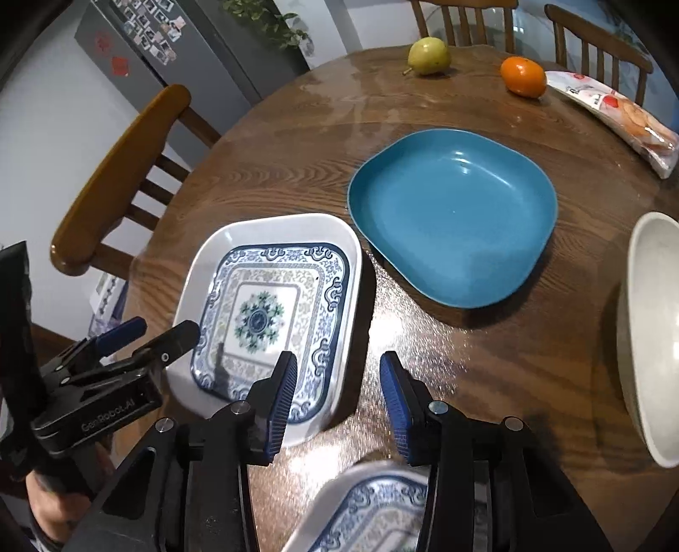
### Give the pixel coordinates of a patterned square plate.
x=272, y=306

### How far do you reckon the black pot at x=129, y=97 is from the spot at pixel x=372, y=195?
I don't see the black pot anywhere in the frame.

